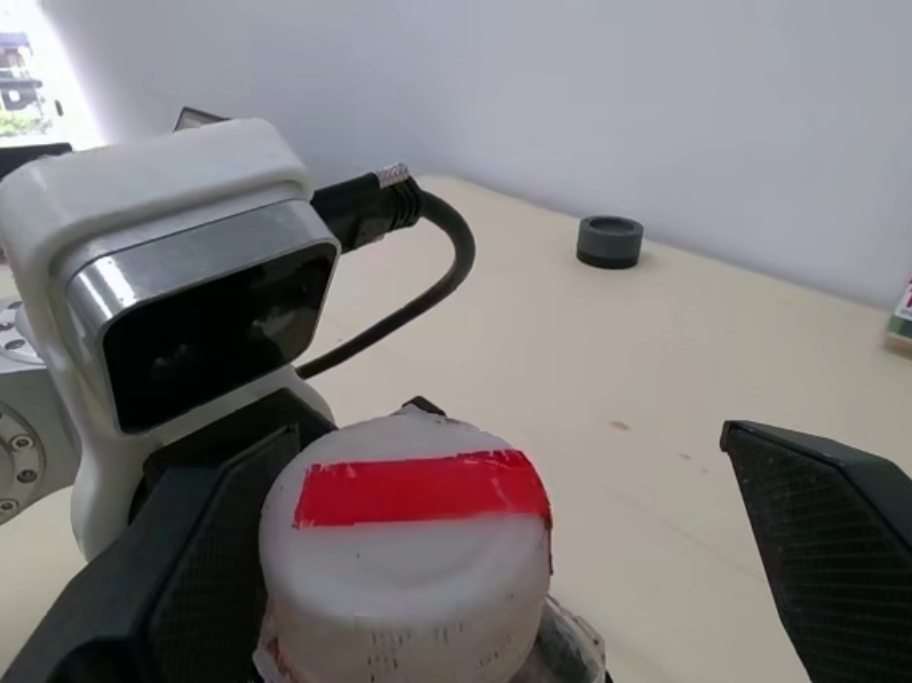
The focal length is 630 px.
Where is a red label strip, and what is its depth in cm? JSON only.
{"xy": [476, 484], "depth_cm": 8.7}
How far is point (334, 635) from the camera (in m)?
0.08
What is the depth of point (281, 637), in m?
0.08
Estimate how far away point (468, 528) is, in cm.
8.3
